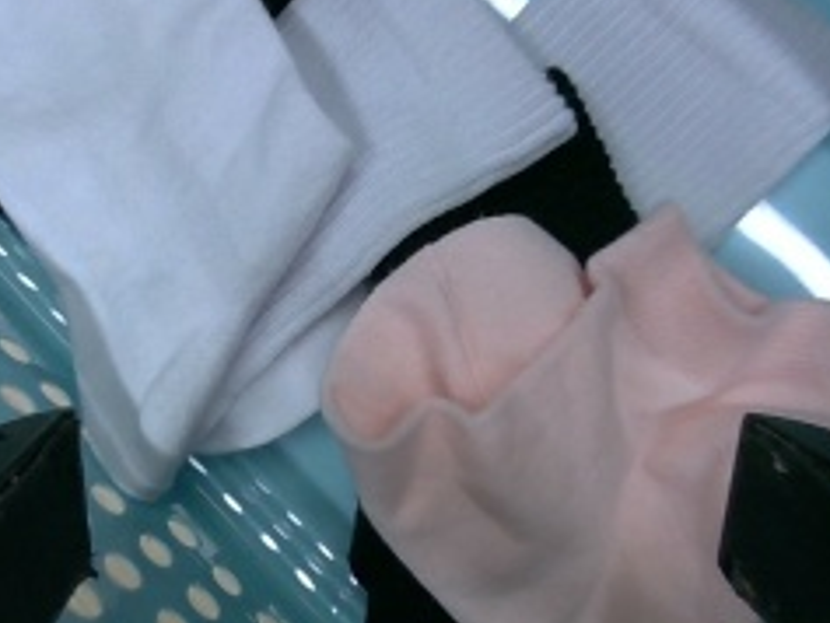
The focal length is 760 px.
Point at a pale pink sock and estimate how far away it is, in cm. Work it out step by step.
Pixel: (593, 453)
Opposite edges: (412, 569), (772, 303)
Span in the image = √((772 - 412)² + (569 - 303)²) = 448 px
True span ≈ 9.2 cm
Distance from the camera = focal length · true span / span in the image = 760 · 9.2 / 448 = 15.6 cm
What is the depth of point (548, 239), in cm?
14.9
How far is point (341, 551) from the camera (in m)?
0.192
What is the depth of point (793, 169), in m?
0.171
